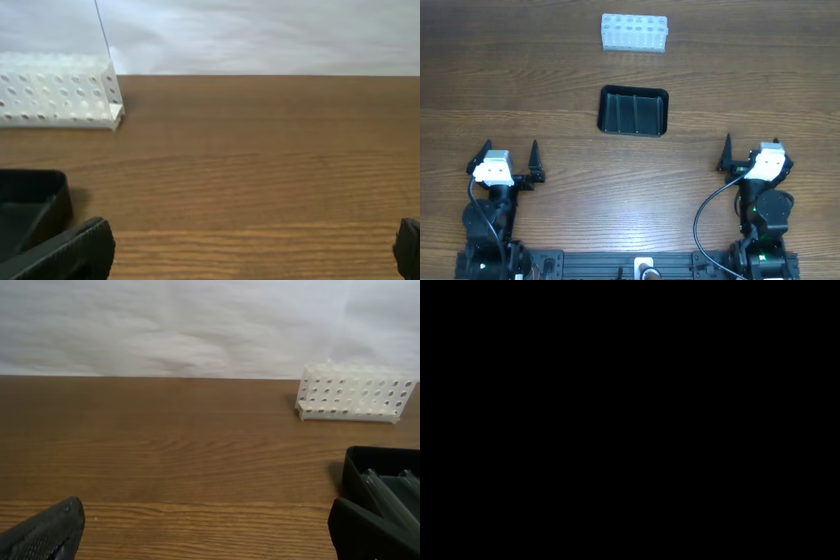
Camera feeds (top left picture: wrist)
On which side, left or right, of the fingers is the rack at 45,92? left
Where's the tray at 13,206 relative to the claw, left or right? left
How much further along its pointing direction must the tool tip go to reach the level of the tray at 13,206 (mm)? 164
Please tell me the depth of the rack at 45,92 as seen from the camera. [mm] 398
